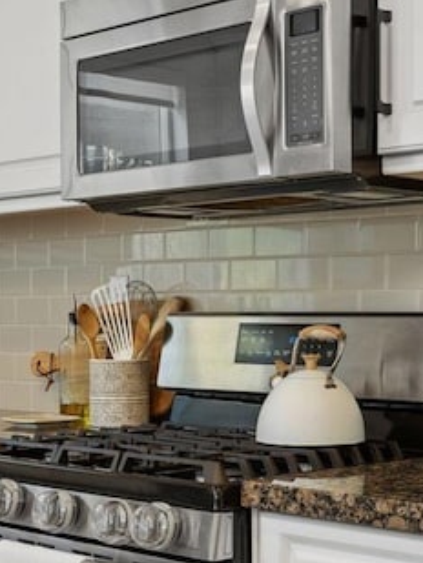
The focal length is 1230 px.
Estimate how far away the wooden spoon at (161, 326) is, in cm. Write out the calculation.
Opposite edges: (180, 296), (141, 358)
Physical size across the view ≈ 16.6 cm
Size in the image = √((180 − 141)² + (358 − 296)²) = 73 px
Depth = focal length × physical size / size in the image = 1230 × 16.6 / 73 = 279.7 cm
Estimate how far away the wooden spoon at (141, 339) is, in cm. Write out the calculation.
Opposite edges: (143, 313), (139, 358)
Physical size across the view ≈ 10.2 cm
Size in the image = √((143 − 139)² + (358 − 313)²) = 45 px
Depth = focal length × physical size / size in the image = 1230 × 10.2 / 45 = 278.8 cm
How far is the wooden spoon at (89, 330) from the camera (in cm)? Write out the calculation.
Opposite edges: (78, 303), (102, 356)
Physical size across the view ≈ 13.7 cm
Size in the image = √((102 − 78)² + (356 − 303)²) = 58 px
Depth = focal length × physical size / size in the image = 1230 × 13.7 / 58 = 290.5 cm
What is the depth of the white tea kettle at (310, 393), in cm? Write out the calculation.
Opposite edges: (311, 324), (311, 446)
Physical size across the view ≈ 21.4 cm
Size in the image = 446 − 324 = 122 px
Depth = focal length × physical size / size in the image = 1230 × 21.4 / 122 = 215.8 cm
